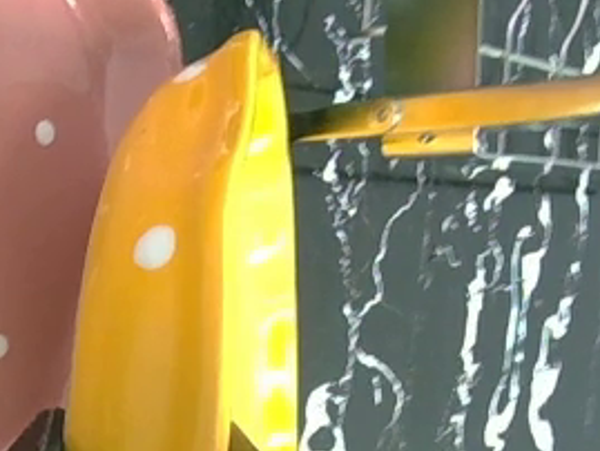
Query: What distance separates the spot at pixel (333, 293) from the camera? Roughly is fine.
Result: Roughly 33 centimetres.
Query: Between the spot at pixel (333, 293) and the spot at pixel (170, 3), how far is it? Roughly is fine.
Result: They're about 12 centimetres apart.
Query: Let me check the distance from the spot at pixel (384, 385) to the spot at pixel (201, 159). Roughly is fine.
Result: Straight line: 24 centimetres.
